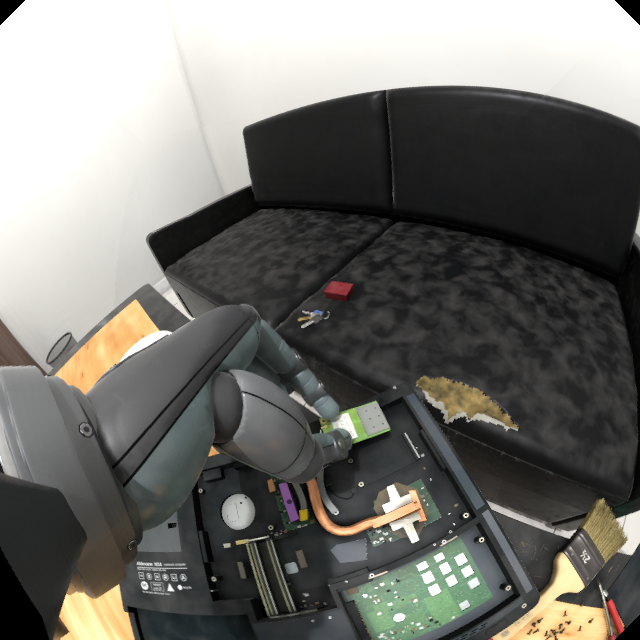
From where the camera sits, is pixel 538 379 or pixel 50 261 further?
pixel 50 261

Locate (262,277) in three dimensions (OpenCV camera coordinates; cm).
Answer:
(-16.9, -12.5, 75.0)

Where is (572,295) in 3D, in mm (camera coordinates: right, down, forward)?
(629, -61, 435)

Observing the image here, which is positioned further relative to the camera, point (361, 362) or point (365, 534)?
point (361, 362)

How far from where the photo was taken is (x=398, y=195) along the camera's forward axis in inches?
30.75

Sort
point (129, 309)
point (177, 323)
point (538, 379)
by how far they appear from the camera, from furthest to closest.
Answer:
point (129, 309), point (177, 323), point (538, 379)

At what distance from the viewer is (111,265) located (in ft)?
4.39

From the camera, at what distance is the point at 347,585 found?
0.11m

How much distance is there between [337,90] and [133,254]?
62.23 inches

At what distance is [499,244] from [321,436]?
793mm

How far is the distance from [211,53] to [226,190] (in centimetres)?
107.7

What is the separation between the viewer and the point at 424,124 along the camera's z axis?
57.6cm

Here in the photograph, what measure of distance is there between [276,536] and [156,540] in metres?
0.12

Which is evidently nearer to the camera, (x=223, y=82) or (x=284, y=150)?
(x=284, y=150)

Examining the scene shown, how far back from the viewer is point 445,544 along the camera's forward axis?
0.13 m

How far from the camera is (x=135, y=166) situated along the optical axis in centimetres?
121.5

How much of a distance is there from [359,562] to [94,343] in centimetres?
68.2

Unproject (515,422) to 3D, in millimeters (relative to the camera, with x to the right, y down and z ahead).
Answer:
(297, 156, 299)

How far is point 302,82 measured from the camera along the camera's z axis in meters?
0.84

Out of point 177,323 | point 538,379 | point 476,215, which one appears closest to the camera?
point 538,379

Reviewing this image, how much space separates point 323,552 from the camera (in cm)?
14.3

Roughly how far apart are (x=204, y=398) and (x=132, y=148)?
6.455 feet

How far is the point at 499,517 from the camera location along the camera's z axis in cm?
13.8
